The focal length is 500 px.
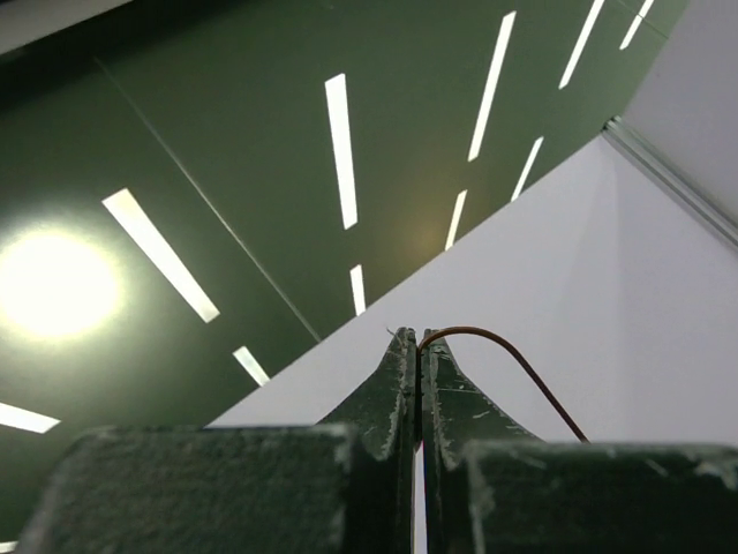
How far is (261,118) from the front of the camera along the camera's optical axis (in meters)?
1.162

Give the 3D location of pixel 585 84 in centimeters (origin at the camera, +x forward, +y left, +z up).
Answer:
(140.5, -63.8, 56.7)

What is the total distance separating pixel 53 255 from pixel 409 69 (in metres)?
0.905

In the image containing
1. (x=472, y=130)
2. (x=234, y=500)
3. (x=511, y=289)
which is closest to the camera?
(x=234, y=500)

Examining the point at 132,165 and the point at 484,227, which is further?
the point at 132,165

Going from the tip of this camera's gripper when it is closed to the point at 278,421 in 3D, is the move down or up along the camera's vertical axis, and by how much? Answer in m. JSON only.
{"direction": "down", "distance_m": 0.181}

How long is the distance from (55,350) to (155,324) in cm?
19.5

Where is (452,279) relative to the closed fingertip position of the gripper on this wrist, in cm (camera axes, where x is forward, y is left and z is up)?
(64.2, -11.9, 1.5)

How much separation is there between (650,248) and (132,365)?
3.493 feet

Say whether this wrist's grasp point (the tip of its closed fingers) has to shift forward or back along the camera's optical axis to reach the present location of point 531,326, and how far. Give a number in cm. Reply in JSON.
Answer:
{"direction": "forward", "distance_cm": 60.7}

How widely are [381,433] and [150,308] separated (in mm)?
1149

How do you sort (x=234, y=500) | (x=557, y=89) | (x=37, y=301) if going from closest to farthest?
1. (x=234, y=500)
2. (x=37, y=301)
3. (x=557, y=89)

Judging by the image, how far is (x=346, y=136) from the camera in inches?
46.72

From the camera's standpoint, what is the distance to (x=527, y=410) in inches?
27.56

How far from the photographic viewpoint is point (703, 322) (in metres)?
0.745

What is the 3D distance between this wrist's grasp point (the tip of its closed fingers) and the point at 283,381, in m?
0.612

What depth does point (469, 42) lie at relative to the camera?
130.9cm

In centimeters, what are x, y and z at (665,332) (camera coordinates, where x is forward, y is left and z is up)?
(74.1, -47.0, -8.9)

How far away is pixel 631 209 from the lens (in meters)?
0.834

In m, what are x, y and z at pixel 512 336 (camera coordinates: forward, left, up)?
(0.749, -0.222, -0.091)

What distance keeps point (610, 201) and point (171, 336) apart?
37.00 inches

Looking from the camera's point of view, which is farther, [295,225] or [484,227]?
[295,225]

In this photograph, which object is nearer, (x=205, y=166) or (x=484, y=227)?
(x=484, y=227)

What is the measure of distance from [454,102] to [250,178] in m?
0.548

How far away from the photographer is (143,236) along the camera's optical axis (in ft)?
3.640

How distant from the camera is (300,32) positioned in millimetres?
1260

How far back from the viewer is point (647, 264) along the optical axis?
0.789 m
